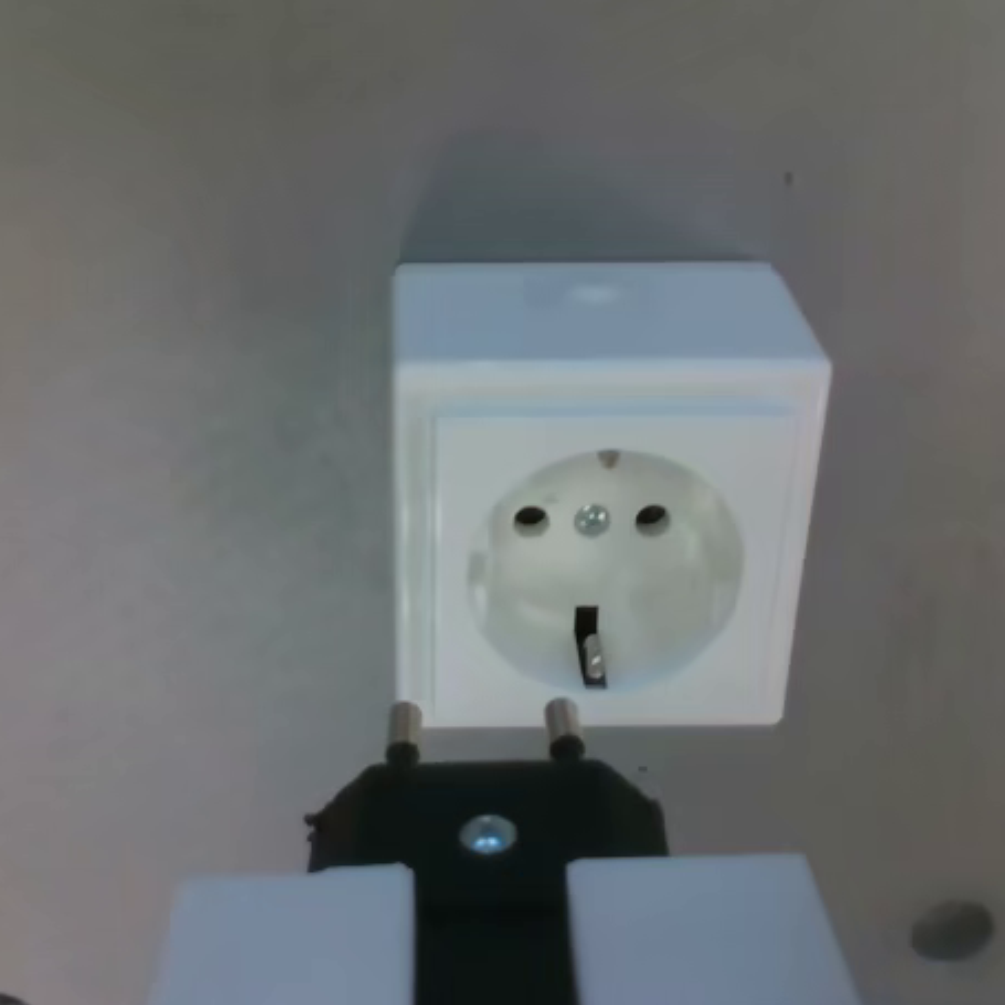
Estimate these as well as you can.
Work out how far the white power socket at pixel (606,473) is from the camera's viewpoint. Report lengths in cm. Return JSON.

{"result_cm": 20.4}

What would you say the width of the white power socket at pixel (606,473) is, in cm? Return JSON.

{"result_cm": 5.9}

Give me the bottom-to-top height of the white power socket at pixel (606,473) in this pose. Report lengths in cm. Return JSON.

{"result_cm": 5.3}

